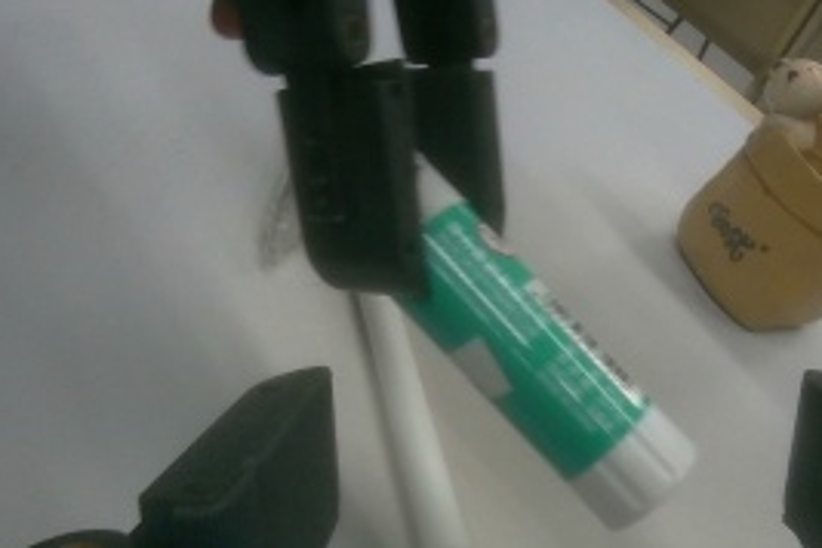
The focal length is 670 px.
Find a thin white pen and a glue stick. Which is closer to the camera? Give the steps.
Thin white pen: pixel (420, 457), depth: about 19.8 cm
Glue stick: pixel (543, 349), depth: about 13.0 cm
Depths: 13.0 < 19.8
Answer: glue stick
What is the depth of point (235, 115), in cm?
28.7
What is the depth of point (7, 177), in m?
0.222
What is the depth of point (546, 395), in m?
0.130
